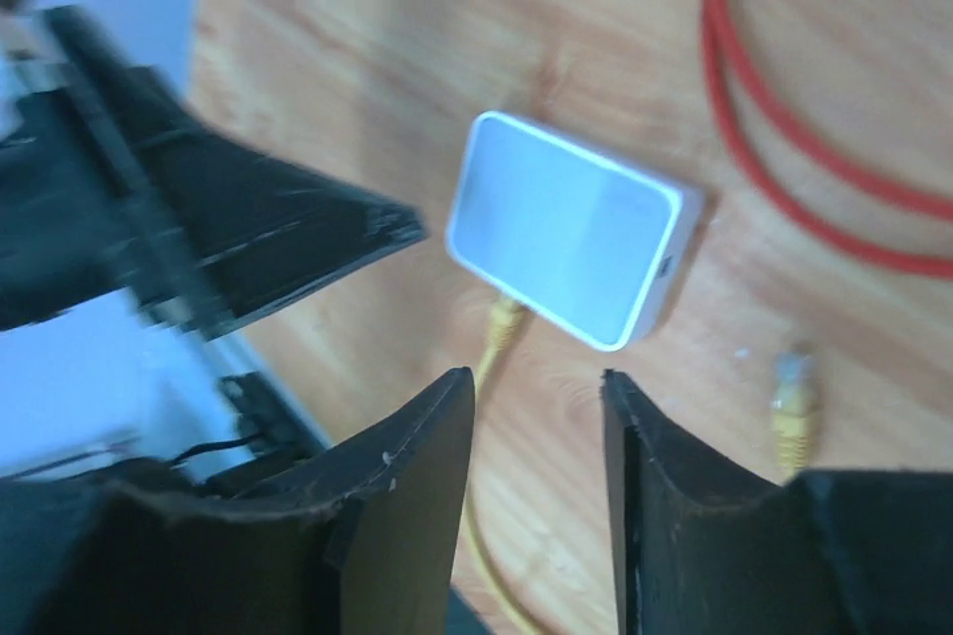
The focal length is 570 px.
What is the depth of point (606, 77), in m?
0.229
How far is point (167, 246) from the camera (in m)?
0.176
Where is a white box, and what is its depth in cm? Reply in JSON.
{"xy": [571, 224], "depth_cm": 22.6}
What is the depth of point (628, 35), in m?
0.221
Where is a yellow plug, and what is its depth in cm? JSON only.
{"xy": [797, 390], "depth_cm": 20.0}
